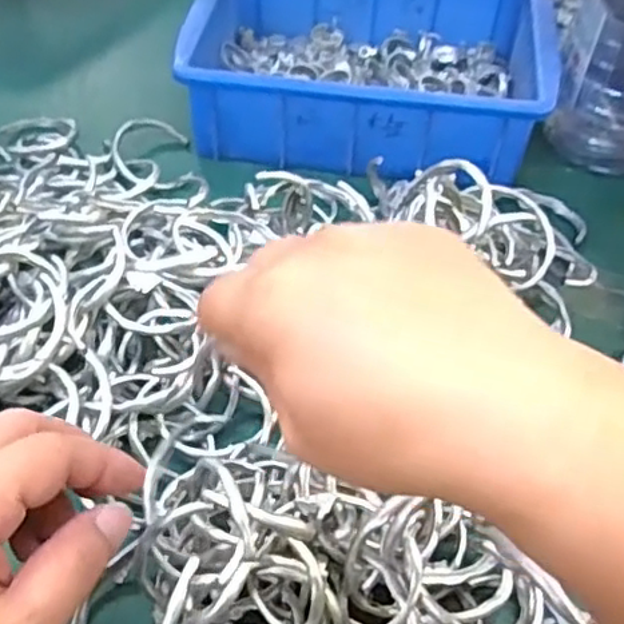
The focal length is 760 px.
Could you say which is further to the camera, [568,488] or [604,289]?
[604,289]

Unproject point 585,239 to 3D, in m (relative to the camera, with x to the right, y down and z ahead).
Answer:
(0.170, -0.045, 0.485)

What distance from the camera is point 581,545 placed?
17.6 cm

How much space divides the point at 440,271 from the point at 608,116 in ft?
1.277

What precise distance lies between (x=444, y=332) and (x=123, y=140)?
1.300ft

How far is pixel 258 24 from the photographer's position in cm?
62.0

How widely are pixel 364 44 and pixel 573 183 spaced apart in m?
0.202

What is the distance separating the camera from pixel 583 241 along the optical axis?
0.485m

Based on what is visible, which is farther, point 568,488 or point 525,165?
point 525,165

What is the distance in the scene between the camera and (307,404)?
0.639 ft

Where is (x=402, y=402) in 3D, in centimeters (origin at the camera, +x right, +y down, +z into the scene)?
(2.2, 2.2, 18.5)

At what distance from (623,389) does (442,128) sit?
33.0cm

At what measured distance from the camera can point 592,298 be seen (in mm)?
461

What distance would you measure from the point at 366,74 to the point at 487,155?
128mm

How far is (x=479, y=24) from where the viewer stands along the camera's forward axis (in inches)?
23.51

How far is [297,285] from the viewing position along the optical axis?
0.642 feet

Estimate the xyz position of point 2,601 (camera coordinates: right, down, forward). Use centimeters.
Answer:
(-9.1, 8.5, 21.8)

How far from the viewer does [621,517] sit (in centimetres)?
17.2

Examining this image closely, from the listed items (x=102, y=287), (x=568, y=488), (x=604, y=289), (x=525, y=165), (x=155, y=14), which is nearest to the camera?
(x=568, y=488)

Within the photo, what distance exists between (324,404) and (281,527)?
10.8 centimetres

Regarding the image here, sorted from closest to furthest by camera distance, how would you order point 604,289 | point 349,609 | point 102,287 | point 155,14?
point 349,609, point 102,287, point 604,289, point 155,14

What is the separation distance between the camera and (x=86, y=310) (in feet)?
1.177
